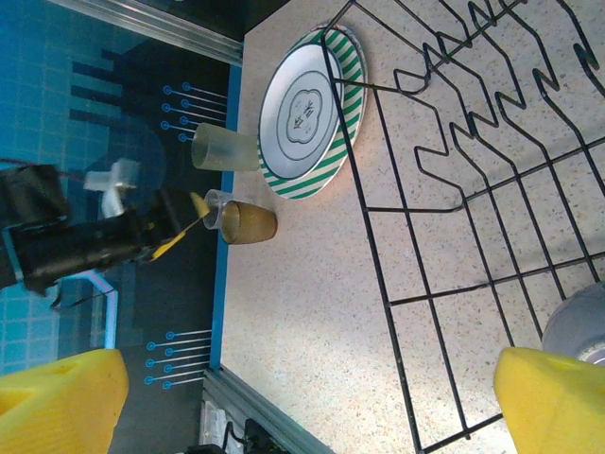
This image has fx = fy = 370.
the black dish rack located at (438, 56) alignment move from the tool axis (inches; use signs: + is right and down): (+5.4, -2.6)
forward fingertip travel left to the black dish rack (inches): 14.1
